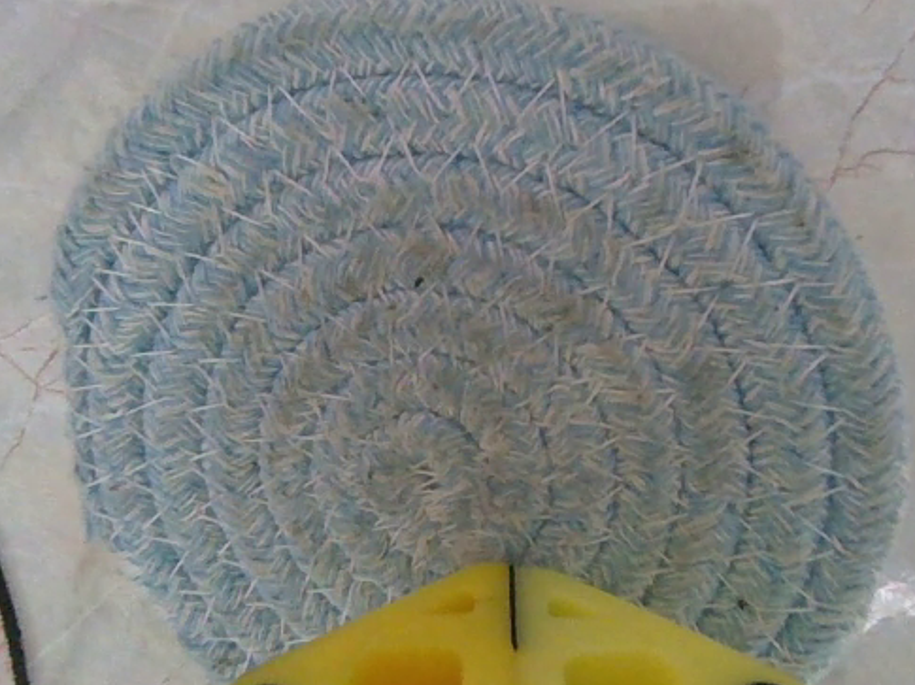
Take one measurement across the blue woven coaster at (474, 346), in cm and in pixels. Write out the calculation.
True size: about 10.5 cm
Edges: (64, 332), (887, 334)
Size in the image = sqrt((887 - 64)^2 + (334 - 332)^2) = 823 px
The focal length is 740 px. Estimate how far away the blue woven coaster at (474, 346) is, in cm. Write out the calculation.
Distance = focal length * true size / size in the image = 740 * 10.5 / 823 = 9.4 cm
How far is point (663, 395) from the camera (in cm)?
8.8
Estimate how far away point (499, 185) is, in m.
0.08
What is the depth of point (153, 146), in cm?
9.2
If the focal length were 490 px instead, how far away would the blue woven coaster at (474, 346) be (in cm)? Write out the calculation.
Distance = focal length * true size / size in the image = 490 * 10.5 / 823 = 6.3 cm
